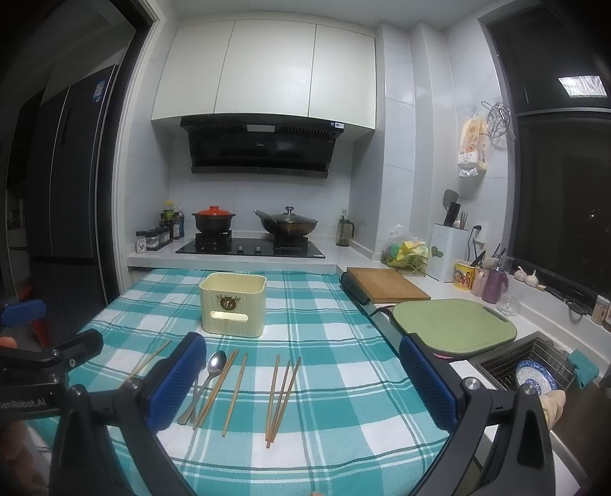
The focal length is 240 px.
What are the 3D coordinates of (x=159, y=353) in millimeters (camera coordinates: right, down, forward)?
(-321, 203, 432)

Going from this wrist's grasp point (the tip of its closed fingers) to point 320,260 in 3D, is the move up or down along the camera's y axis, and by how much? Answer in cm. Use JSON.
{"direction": "up", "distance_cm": 5.3}

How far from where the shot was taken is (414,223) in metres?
1.096

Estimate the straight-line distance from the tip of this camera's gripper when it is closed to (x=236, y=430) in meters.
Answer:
0.293

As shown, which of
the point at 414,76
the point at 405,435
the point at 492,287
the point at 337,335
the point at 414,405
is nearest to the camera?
the point at 405,435

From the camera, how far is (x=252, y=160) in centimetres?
129.9

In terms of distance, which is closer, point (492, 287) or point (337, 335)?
point (337, 335)

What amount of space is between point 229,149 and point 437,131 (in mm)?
1141

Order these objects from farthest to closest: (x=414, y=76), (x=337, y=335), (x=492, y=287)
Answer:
(x=414, y=76)
(x=492, y=287)
(x=337, y=335)

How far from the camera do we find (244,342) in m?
0.532

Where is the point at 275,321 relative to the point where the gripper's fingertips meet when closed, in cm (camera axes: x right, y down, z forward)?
(-7.5, 12.5, 51.7)

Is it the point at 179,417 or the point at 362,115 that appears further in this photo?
the point at 362,115

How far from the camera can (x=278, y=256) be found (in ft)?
3.584

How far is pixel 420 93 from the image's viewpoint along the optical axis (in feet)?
2.920

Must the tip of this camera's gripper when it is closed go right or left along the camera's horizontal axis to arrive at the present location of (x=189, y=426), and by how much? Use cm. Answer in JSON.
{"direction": "left", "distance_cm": 17.9}

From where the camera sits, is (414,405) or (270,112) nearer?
(414,405)

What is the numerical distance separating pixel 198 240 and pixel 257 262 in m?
0.407

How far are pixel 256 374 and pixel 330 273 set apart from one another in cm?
69.6

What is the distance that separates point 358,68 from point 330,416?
1.547 metres

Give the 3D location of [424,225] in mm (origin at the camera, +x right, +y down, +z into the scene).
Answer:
(596, -187, 1012)

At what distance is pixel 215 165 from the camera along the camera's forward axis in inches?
50.49

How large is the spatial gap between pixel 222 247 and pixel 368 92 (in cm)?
120.0

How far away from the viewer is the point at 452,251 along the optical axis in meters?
0.858

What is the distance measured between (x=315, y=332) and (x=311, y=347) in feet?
0.209

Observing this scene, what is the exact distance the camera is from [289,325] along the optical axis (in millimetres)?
632

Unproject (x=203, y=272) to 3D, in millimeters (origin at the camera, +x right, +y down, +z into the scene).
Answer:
(-423, 37, 952)

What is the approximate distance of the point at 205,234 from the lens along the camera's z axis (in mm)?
1200
